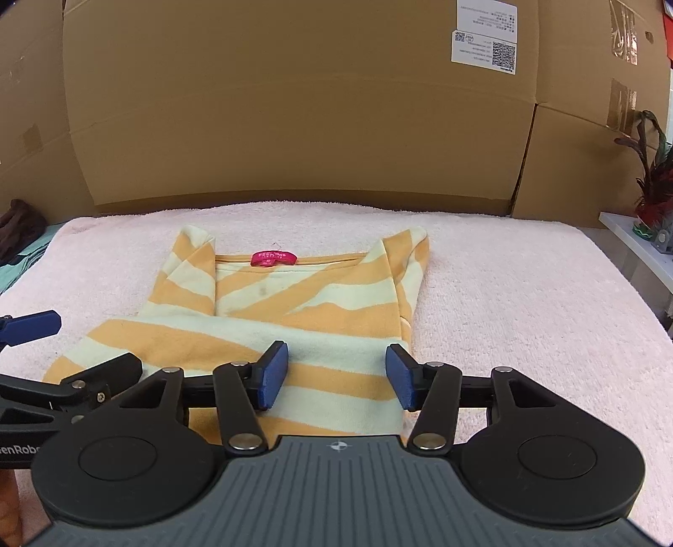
Question: is point 263,378 nearer to camera compared to point 317,88
Format: JSON
Answer: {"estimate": true}

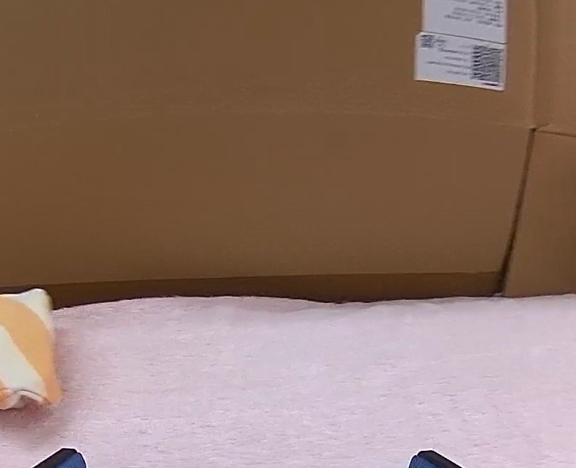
Question: is point 40,121 nearer to camera compared to point 229,255
Format: JSON
Answer: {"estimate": true}

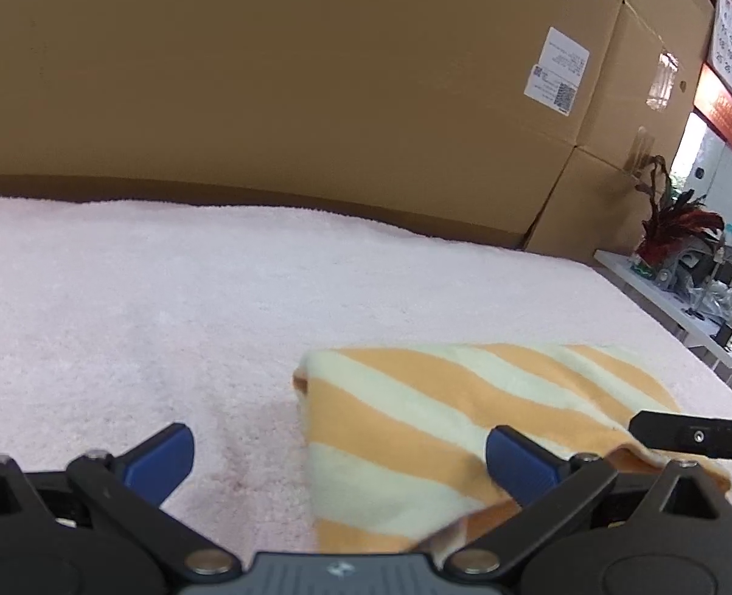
Question: is point 386,414 nearer to camera compared to point 44,222
Format: JSON
Answer: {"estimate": true}

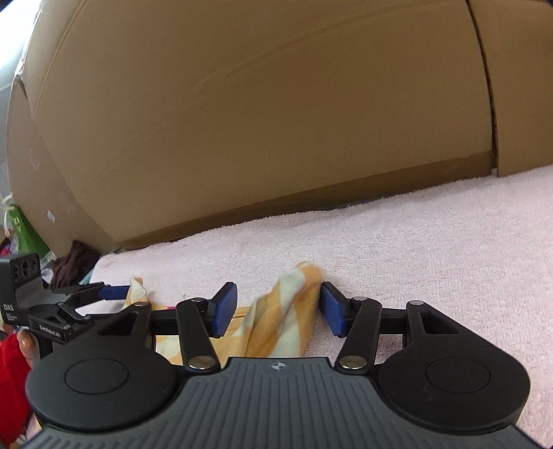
Question: is point 201,186 nearer to camera compared to point 177,109
Format: JSON
Answer: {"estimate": false}

